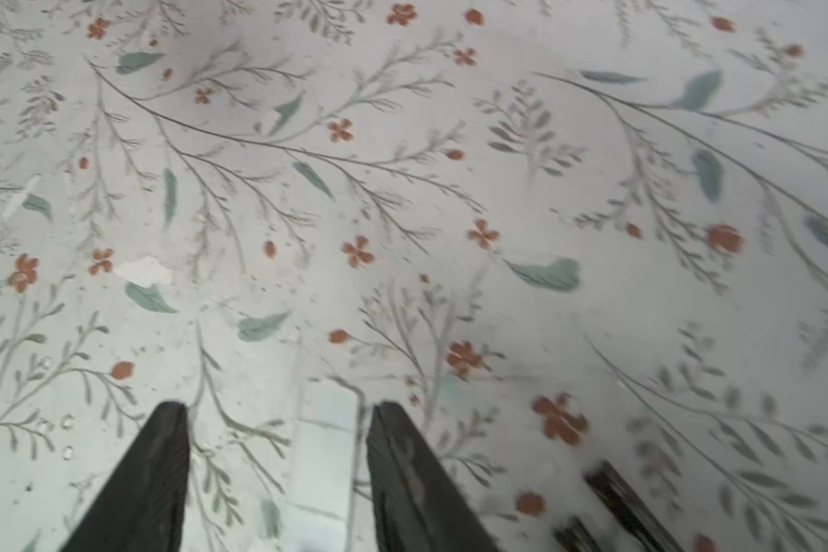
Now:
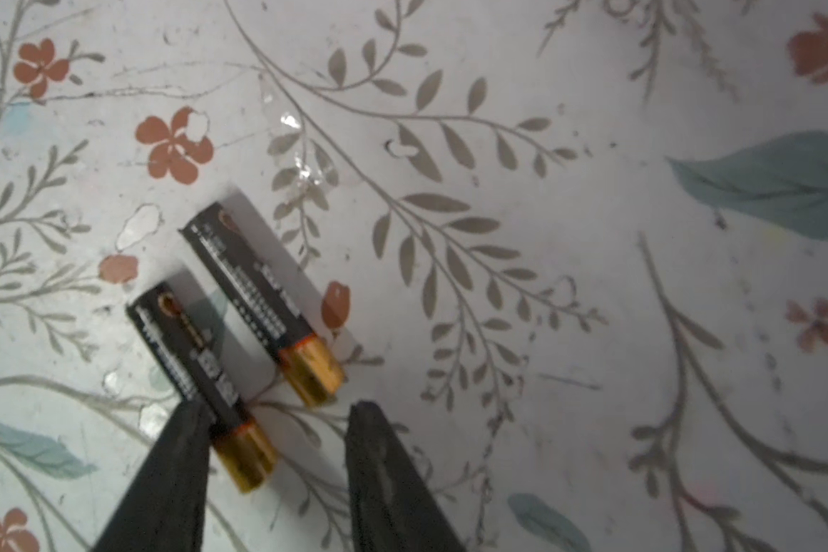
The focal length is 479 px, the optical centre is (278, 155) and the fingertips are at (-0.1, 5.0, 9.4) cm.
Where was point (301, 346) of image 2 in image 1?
out of view
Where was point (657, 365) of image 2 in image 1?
out of view
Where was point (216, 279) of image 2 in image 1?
[621, 522]
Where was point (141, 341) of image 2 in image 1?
out of view
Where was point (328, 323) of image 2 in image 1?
out of view
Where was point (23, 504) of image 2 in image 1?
out of view
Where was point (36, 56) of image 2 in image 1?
[460, 351]
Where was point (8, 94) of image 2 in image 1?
[443, 372]
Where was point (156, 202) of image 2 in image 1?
[552, 456]
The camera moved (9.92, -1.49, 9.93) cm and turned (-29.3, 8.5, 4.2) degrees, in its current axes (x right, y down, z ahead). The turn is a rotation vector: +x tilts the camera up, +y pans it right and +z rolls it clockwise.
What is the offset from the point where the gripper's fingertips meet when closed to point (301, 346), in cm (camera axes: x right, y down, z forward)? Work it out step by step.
Same point in image 1: out of view, so can't triangulate
Depth by eye ~ 9.6 cm
Right of the camera ~ 0.5 cm
Down from the camera ~ 3.6 cm
From the fingertips = (right, down, depth) - fingertips = (0.5, 3.6, 9.6) - (-0.1, 5.0, 9.4) = (0.6, -1.4, 0.2) cm
Between the fingers? maybe
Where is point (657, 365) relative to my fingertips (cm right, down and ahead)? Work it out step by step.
Same point in image 1: out of view, so can't triangulate
Depth by eye ~ 9.6 cm
Right of the camera ~ 7.6 cm
Down from the camera ~ 4.0 cm
From the fingertips = (right, down, depth) - fingertips = (7.6, 4.0, 9.6) - (-0.1, 5.0, 9.4) = (7.7, -1.0, 0.2) cm
Between the fingers? no
